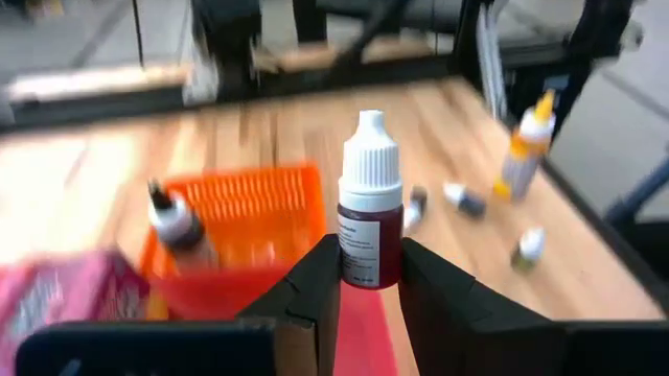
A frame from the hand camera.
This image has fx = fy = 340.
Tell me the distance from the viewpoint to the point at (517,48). Roughly 58.3 cm from the viewpoint.
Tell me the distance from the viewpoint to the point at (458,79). Roughly 55.2 cm from the viewpoint.
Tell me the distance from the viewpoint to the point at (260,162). Roughly 43.2 cm from the viewpoint.
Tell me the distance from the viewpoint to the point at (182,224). Roughly 25.3 cm from the viewpoint.
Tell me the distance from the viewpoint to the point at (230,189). Roughly 33.9 cm from the viewpoint.
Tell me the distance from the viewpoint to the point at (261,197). Roughly 34.7 cm from the viewpoint.
